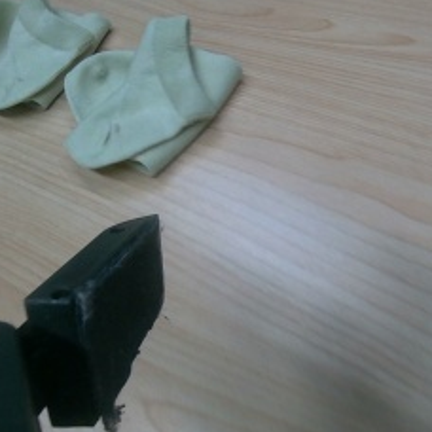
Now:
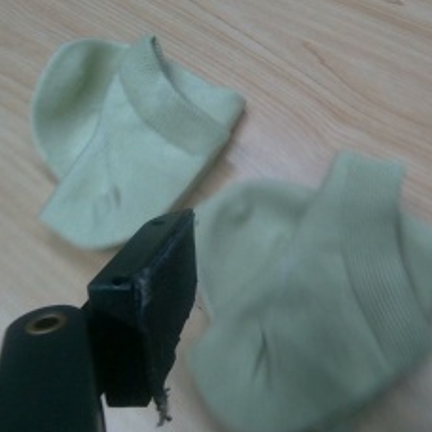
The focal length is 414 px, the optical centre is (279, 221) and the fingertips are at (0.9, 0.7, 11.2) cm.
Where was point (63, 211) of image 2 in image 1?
out of view
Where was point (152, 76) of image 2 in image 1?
[39, 11]
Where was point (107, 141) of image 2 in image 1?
[13, 56]
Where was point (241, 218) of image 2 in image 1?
[101, 77]
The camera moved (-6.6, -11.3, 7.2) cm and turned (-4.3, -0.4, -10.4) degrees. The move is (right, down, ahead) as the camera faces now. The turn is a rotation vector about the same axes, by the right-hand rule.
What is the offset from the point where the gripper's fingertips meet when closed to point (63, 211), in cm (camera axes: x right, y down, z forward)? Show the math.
In image 1: out of view, so can't triangulate
Estimated depth ~ 15.2 cm
Right of the camera = (x - centre x) * depth / focal length = (63 - 279) * 15.2 / 414 = -7.9 cm
Down from the camera = (y - centre y) * depth / focal length = (211 - 221) * 15.2 / 414 = -0.4 cm
From the fingertips = (right, down, depth) - fingertips = (-7.9, -0.4, 15.2) - (0.9, 0.7, 11.2) = (-8.8, -1.1, 4.0) cm
Would closing now pinch that exact spot? no
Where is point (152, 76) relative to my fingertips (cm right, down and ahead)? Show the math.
In image 1: (39, 11)
Lens distortion: small
Corrected for the turn = (39, 11) rotated by (4.3, 0.4, 10.4) degrees = (78, -71)
Parallax in y = -71 - 76 = -147 px
Pixels from centre = -71 - 221 = -292 px
Depth = (focal length * move down - pixels from centre * move ahead) / parallax = (414 * (-11.3) - (-292) * 7.2) / (-147) = (-4678.2 - (-2102.4)) / (-147) = -2575.8 / (-147) = 17.5 cm
Right of the camera = (x - centre x) * depth / focal length = (152 - 279) * 17.5 / 414 = -5.4 cm
Down from the camera = (y - centre y) * depth / focal length = (76 - 221) * 17.5 / 414 = -6.1 cm
From the fingertips = (right, down, depth) - fingertips = (-5.4, -6.1, 17.5) - (0.9, 0.7, 11.2) = (-6.3, -6.8, 6.3) cm
Would closing now pinch that exact spot? no
